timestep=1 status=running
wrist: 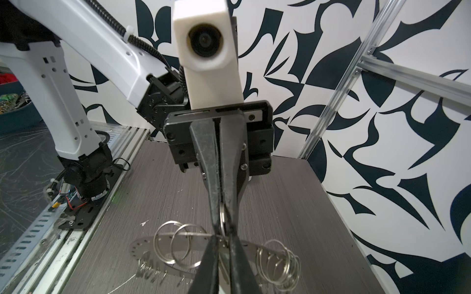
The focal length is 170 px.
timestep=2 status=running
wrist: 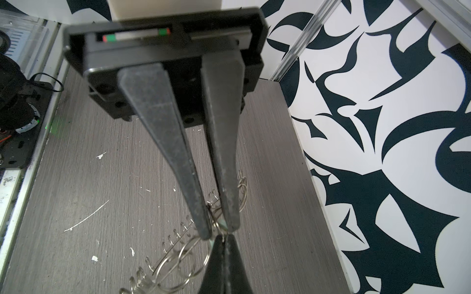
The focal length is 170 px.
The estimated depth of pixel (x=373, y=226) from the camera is 42.8cm.
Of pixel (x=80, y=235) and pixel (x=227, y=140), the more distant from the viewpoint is pixel (x=80, y=235).
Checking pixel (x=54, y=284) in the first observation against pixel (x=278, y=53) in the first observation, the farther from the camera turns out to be pixel (x=278, y=53) in the first observation.
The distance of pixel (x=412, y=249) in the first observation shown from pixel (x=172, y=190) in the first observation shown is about 63.3cm.
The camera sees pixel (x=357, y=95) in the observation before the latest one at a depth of 58.2cm.
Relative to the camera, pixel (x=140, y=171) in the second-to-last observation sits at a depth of 53.8cm.
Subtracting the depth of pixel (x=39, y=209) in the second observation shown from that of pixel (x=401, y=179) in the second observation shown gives 7.9cm.
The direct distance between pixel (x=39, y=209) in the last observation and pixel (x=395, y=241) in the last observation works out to 76.1cm.
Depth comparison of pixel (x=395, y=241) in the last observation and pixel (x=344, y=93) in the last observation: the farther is pixel (x=344, y=93) in the last observation.
